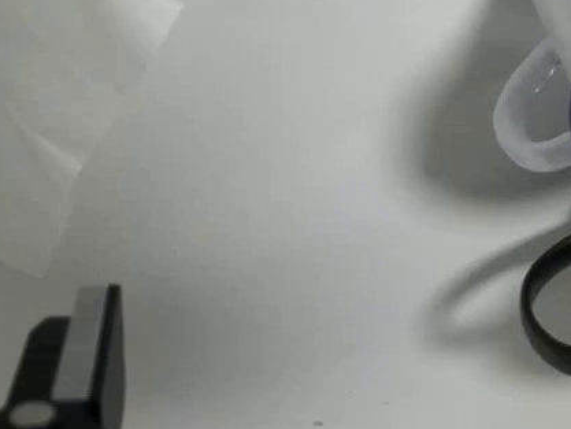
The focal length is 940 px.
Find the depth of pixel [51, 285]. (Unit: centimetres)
43.1
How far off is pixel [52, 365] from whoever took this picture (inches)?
5.1
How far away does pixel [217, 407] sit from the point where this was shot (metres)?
0.520
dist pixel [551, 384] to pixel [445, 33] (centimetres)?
25.2
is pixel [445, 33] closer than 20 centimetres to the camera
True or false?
False.
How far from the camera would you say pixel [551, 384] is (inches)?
20.7
